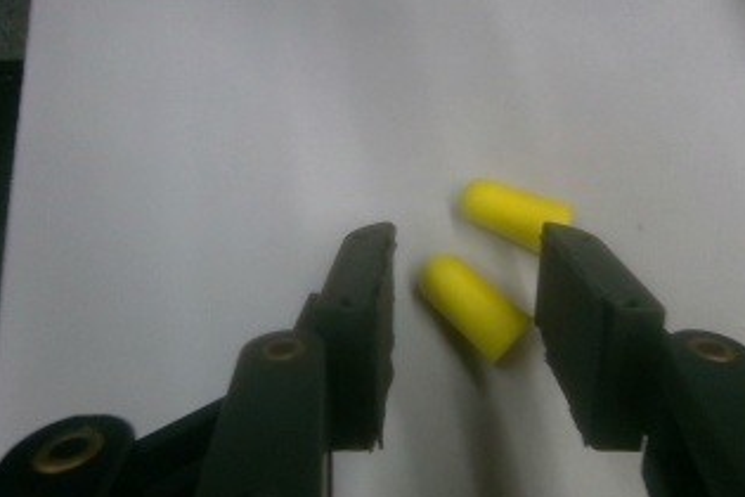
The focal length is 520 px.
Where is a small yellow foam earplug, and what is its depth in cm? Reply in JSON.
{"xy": [467, 301], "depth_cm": 10.4}
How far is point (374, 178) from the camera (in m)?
0.12
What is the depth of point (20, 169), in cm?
12.0
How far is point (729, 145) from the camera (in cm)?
13.5
